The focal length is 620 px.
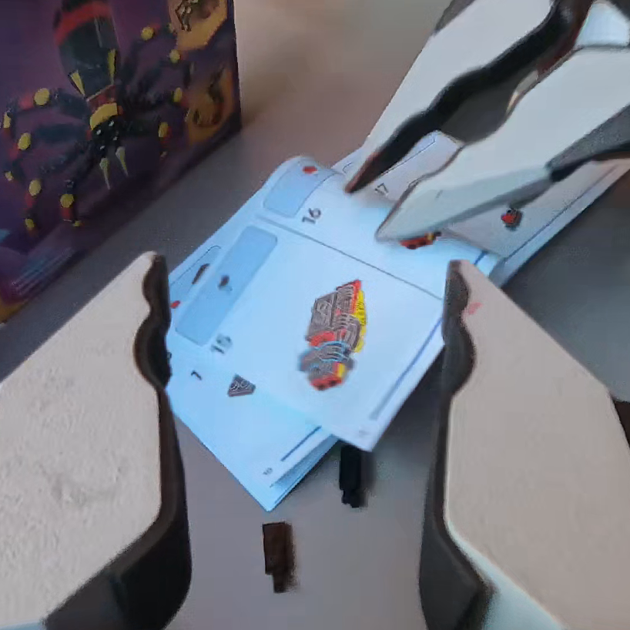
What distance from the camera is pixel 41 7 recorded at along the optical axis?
196mm

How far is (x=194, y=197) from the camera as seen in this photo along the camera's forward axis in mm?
301

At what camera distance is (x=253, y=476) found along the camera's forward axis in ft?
0.726

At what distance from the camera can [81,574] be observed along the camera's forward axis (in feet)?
0.219

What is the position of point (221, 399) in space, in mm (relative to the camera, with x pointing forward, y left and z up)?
(234, 36, -32)

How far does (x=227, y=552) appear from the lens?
0.690ft

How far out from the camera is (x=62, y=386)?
9.2 cm

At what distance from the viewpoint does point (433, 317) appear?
0.733 feet

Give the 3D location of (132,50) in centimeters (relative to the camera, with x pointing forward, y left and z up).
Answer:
(23.6, 7.0, 10.1)

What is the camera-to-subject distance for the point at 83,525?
0.072m

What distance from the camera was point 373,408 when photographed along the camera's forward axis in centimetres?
21.4

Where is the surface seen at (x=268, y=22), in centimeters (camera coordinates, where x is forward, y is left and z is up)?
(38.5, 2.9, 18.1)
